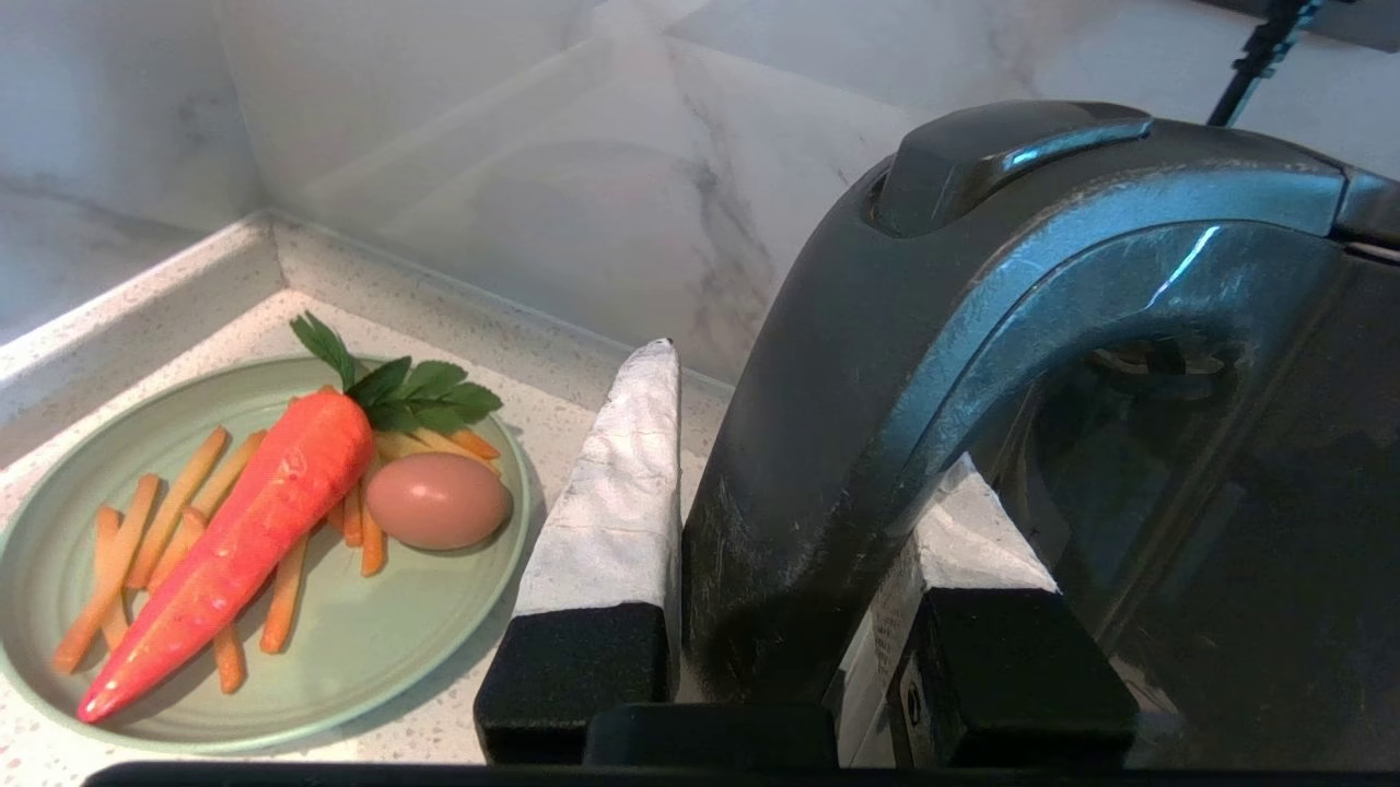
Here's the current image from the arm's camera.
In image terms, the vertical direction the green plate at pixel (x=381, y=626) must move to reach the toy carrot at pixel (x=308, y=462) is up.
Considering only the image's vertical axis, the way the green plate at pixel (x=381, y=626) lies from the egg at pixel (x=434, y=495) is down.
Centring the egg at pixel (x=434, y=495) horizontally in the photo means moving it to the right.
